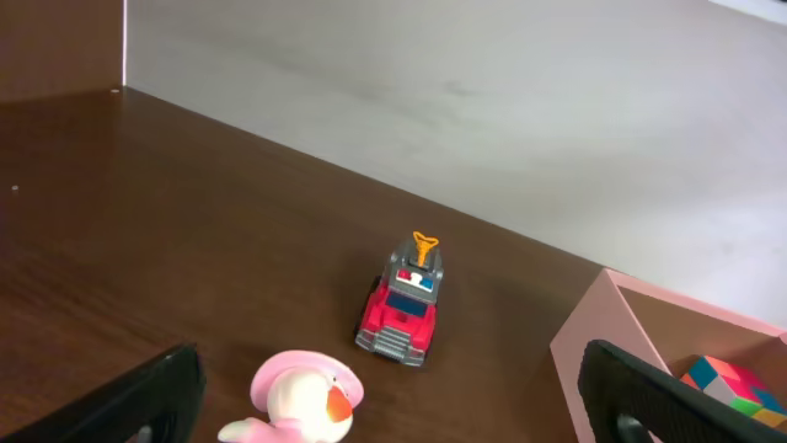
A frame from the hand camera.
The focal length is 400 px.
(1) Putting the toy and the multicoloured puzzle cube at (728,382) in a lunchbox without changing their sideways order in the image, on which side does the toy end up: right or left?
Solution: Left
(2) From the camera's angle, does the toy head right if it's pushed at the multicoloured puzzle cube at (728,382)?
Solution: Yes
